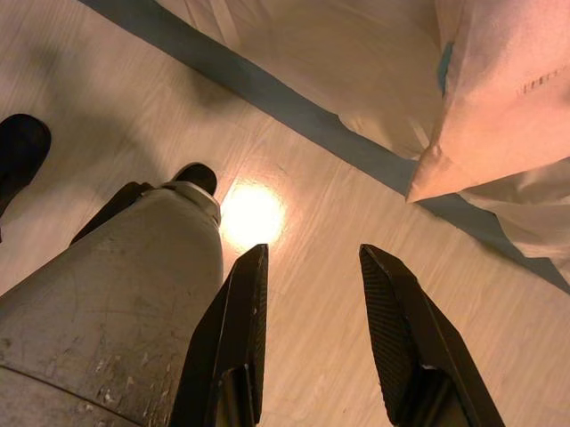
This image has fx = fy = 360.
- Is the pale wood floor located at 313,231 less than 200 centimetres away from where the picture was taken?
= Yes
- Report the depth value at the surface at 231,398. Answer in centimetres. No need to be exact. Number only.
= 7
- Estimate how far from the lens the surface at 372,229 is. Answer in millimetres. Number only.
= 704
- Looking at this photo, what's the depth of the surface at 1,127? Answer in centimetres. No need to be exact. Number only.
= 52
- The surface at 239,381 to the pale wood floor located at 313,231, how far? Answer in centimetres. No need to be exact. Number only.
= 61
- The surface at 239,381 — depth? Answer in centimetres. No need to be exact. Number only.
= 7
